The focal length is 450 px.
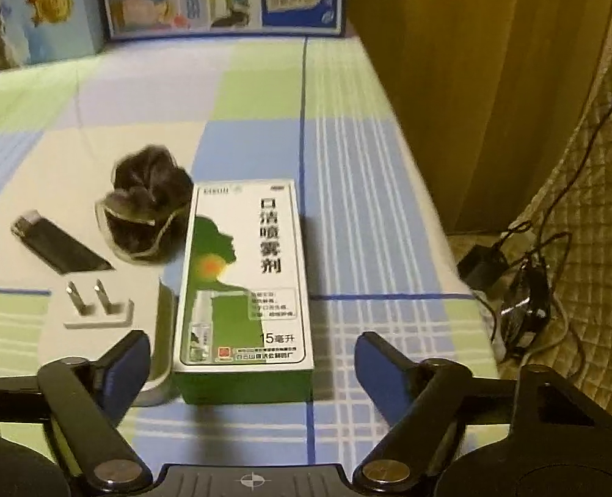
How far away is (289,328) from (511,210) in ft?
2.605

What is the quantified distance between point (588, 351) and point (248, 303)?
23.80 inches

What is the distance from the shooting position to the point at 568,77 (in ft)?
2.129

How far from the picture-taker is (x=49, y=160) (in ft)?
1.015

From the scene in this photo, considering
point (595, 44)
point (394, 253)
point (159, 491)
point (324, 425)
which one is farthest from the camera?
point (595, 44)

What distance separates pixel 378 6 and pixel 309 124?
12.51 inches

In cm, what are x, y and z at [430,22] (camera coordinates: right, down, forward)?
(18.2, -31.1, 56.8)

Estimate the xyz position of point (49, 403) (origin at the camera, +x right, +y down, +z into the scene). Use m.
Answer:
(-0.047, 0.030, 0.072)

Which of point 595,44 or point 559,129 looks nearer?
point 595,44

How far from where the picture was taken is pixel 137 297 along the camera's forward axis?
0.195 meters

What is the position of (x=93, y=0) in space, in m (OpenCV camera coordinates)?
(-0.232, -0.278, 0.416)

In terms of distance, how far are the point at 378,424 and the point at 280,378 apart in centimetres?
5.0

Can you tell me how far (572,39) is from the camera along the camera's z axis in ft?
1.961

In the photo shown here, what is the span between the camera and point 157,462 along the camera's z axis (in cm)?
16.9

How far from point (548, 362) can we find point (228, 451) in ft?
1.804

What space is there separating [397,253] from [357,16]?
43.4 centimetres

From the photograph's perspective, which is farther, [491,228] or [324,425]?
[491,228]

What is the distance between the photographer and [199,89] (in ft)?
1.271

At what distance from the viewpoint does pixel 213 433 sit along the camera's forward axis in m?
0.181

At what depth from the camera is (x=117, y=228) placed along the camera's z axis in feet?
0.787

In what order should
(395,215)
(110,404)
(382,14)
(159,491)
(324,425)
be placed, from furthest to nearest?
1. (382,14)
2. (395,215)
3. (324,425)
4. (110,404)
5. (159,491)

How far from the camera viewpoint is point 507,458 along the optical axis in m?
0.060

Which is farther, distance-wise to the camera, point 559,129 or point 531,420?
point 559,129
